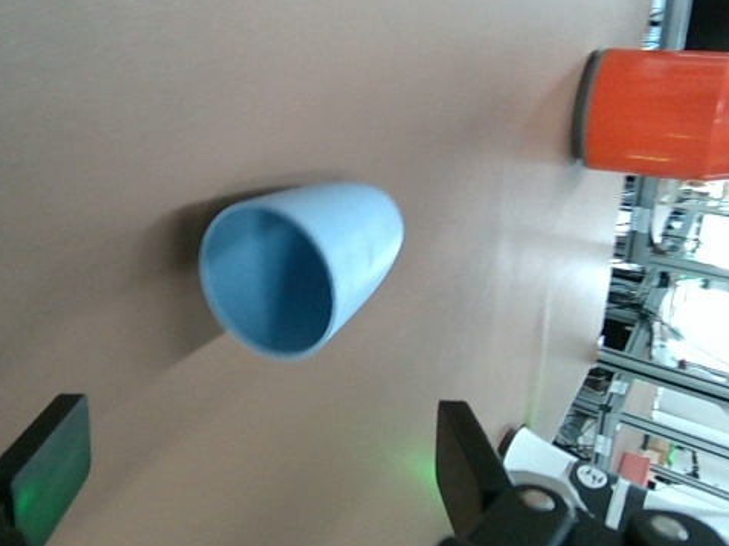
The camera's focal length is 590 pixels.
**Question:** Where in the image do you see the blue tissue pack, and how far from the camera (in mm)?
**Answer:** I can't find the blue tissue pack in this picture.

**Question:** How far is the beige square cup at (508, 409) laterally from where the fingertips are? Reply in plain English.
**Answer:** I can't see the beige square cup here.

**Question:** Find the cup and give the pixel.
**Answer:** (299, 269)

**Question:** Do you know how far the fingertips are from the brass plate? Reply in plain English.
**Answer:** I don't see the brass plate anywhere in the frame.

